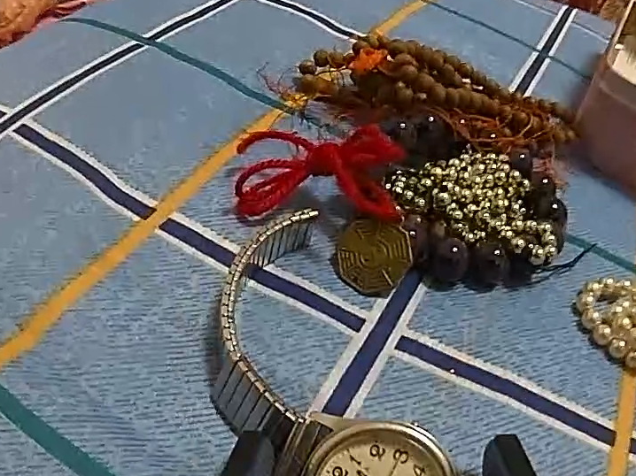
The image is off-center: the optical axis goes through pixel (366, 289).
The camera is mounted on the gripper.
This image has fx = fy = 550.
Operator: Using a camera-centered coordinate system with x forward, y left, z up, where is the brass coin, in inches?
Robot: [6.4, 0.0, 0.6]
